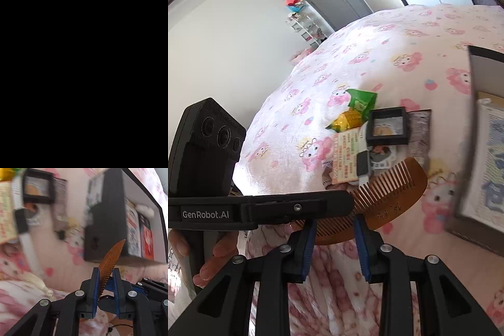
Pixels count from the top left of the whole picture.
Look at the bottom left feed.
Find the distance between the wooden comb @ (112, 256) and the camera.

Depth: 12.3 cm.

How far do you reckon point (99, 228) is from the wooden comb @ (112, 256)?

Roughly 11.2 cm.

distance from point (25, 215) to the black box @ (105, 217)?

14.7 cm or so.

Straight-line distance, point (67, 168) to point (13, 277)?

25.7 cm

